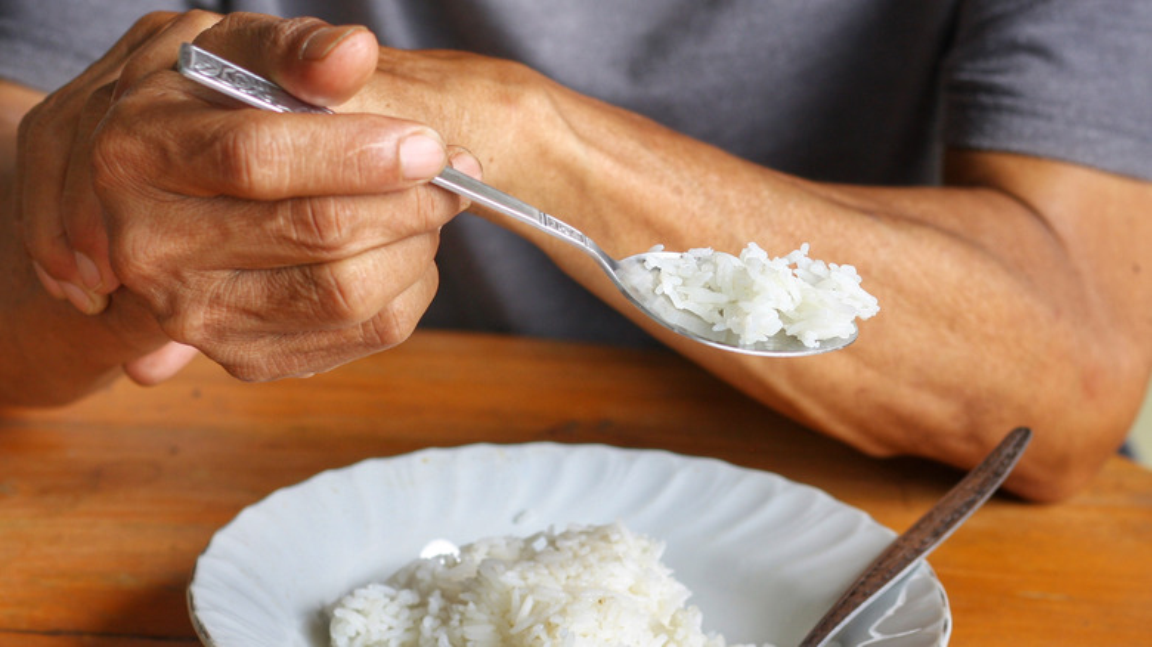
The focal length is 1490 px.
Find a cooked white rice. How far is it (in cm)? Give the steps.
Position in the image: (752, 293)
Edge pixels: (625, 281), (879, 307)
Apparent span = √((879 − 625)² + (307 − 281)²) = 255 px
Real span ≈ 7.1 cm
Distance = focal length × real span / apparent span = 1490 × 7.1 / 255 = 41.5 cm
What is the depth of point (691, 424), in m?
0.598
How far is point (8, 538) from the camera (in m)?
0.483
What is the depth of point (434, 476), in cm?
48.2
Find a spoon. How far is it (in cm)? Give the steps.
Position in the image: (514, 209)
Edge pixels: (183, 49), (845, 344)
Apparent span = √((845 − 183)² + (344 − 49)²) = 725 px
Real span ≈ 18.1 cm
Distance = focal length × real span / apparent span = 1490 × 18.1 / 725 = 37.2 cm
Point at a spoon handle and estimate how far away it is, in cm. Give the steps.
Position in the image: (446, 179)
Edge pixels: (180, 55), (612, 262)
Apparent span = √((612 − 180)² + (262 − 55)²) = 479 px
Real span ≈ 11.6 cm
Distance = focal length × real span / apparent span = 1490 × 11.6 / 479 = 36.1 cm
